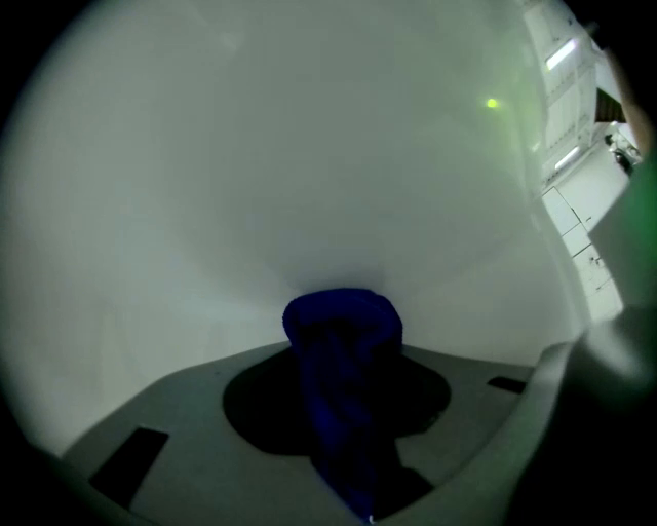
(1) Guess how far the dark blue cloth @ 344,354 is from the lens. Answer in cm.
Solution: About 8.8 centimeters
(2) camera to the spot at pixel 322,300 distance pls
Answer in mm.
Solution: About 103 millimeters
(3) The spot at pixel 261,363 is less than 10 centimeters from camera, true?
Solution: Yes
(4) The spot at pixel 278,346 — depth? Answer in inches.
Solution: About 3.8 inches
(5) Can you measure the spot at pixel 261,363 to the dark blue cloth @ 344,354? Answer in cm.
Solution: About 4.9 centimeters
